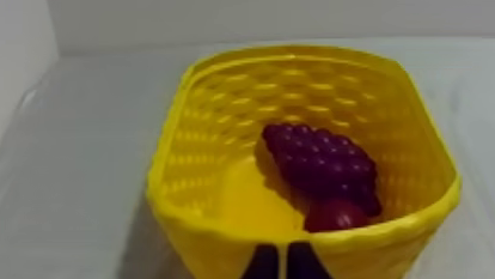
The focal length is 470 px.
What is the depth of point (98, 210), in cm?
40.4
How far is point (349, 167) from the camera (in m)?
0.371
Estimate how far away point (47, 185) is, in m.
0.442
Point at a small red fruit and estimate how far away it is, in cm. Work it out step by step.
Location: (334, 217)
Opposite edges: (306, 217), (362, 212)
Size in pixels = √((362 - 306)² + (217 - 212)²) = 56 px
True size ≈ 4.1 cm
Distance = focal length × true size / size in pixels = 470 × 4.1 / 56 = 34.4 cm
